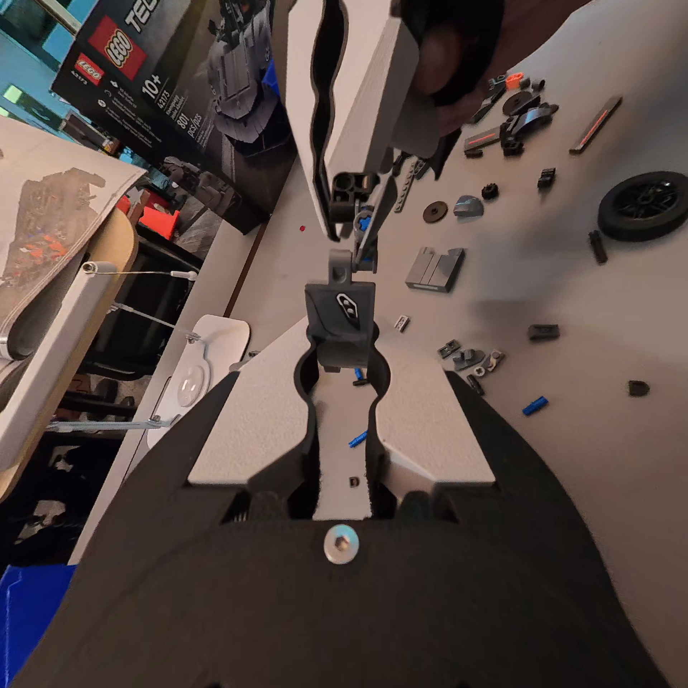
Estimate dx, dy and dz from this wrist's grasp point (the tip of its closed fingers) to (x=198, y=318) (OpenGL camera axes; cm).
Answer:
(-25.8, 3.1, -36.0)

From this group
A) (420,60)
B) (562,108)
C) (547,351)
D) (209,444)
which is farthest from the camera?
(562,108)

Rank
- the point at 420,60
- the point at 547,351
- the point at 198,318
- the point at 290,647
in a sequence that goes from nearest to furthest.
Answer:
1. the point at 290,647
2. the point at 420,60
3. the point at 547,351
4. the point at 198,318

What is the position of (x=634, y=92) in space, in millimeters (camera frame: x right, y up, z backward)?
(220, 191, -219)

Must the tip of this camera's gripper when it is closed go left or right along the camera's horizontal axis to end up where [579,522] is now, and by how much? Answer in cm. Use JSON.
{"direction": "right", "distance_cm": 4.5}

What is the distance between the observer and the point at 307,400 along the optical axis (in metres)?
0.08

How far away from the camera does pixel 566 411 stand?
0.587 feet

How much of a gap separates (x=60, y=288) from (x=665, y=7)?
22.63 inches

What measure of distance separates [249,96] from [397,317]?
1.370 ft

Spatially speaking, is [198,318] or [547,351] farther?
[198,318]

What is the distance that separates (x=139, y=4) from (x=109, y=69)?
87mm

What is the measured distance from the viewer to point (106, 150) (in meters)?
2.93

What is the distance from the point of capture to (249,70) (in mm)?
419

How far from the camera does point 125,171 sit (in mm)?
327

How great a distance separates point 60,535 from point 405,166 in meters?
2.23

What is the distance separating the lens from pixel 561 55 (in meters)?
0.27

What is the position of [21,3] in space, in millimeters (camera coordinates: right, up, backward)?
(-4575, 4834, -4092)

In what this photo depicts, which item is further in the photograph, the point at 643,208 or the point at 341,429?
the point at 341,429

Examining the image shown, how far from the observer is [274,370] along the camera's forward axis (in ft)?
0.31

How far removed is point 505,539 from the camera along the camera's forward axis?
0.05 metres

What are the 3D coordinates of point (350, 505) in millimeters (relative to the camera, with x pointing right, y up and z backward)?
(5, -132, -237)

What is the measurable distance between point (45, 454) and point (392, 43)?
2.15 m

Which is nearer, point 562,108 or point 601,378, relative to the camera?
point 601,378

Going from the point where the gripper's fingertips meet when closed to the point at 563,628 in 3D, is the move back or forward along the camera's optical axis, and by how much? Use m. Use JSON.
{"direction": "back", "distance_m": 0.111}

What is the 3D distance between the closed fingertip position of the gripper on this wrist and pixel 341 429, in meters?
0.15

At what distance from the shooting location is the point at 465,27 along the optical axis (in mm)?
111

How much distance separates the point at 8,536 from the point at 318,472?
187.0cm
